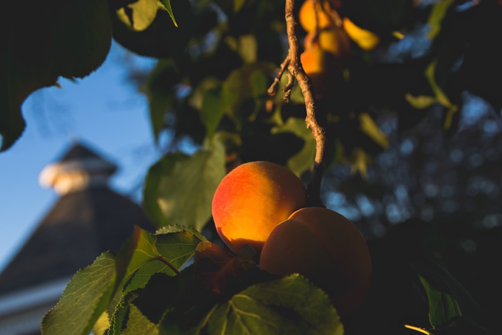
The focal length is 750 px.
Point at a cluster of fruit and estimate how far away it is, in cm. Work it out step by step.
Location: (292, 231)
Opposite edges: (222, 180), (368, 287)
Size in pixels = sqrt((368 - 222)^2 + (287 - 180)^2) = 181 px
True size: about 7.4 cm
Depth = focal length * true size / size in pixels = 750 * 7.4 / 181 = 30.7 cm
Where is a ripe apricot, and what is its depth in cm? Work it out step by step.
Location: (321, 255)
Opposite edges: (276, 227), (368, 284)
Size in pixels = sqrt((368 - 276)^2 + (284 - 227)^2) = 108 px
True size: about 4.3 cm
Depth = focal length * true size / size in pixels = 750 * 4.3 / 108 = 29.9 cm
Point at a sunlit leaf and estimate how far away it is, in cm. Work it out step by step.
Location: (153, 255)
Opposite edges: (118, 272), (200, 234)
Size in pixels = sqrt((200 - 118)^2 + (272 - 234)^2) = 90 px
True size: about 3.8 cm
Depth = focal length * true size / size in pixels = 750 * 3.8 / 90 = 31.7 cm
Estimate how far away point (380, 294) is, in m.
0.33
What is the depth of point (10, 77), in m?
0.35
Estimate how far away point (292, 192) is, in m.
0.33
